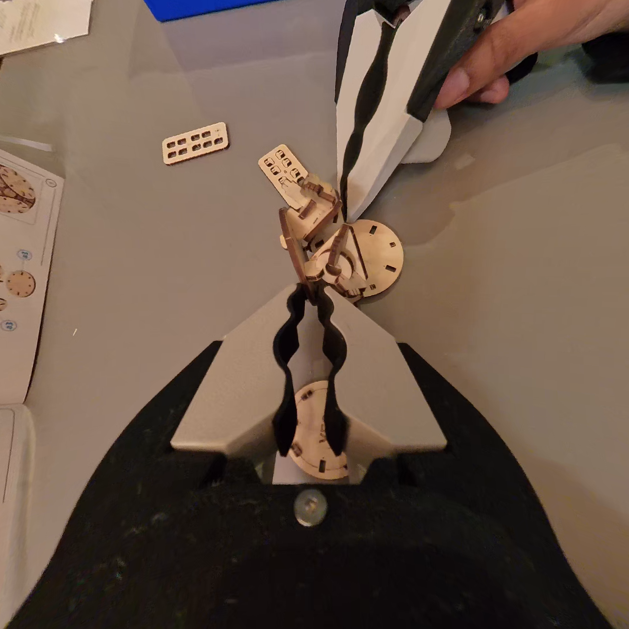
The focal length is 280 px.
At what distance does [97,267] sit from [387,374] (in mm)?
230

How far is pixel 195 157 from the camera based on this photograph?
0.725ft

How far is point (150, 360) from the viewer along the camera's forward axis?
18.7 centimetres

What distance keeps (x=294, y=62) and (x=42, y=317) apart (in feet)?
0.918

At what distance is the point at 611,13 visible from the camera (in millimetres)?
136

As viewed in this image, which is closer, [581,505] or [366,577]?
[366,577]

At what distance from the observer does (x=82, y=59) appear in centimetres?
26.9

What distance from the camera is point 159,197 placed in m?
0.218

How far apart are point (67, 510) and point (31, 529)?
0.025 m

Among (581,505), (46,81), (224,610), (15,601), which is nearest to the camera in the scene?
(224,610)

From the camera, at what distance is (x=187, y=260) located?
20.1 cm

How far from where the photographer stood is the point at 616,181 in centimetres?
17.1

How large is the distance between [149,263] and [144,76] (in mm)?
184

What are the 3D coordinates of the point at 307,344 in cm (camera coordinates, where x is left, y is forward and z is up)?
(0.5, 17.5, -1.9)

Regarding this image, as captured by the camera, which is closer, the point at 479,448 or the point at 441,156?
the point at 479,448

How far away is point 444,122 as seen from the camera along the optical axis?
0.163 meters

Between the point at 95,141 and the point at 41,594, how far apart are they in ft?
1.020

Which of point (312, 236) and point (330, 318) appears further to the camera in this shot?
point (312, 236)

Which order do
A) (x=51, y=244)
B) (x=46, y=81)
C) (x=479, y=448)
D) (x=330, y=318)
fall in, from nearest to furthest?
(x=479, y=448)
(x=330, y=318)
(x=51, y=244)
(x=46, y=81)

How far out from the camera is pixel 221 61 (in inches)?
9.54

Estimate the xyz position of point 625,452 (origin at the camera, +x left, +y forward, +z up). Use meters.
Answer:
(-0.157, 0.139, -0.070)

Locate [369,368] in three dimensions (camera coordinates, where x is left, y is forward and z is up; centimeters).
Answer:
(-1.7, 8.5, -1.7)

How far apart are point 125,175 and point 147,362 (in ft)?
0.513
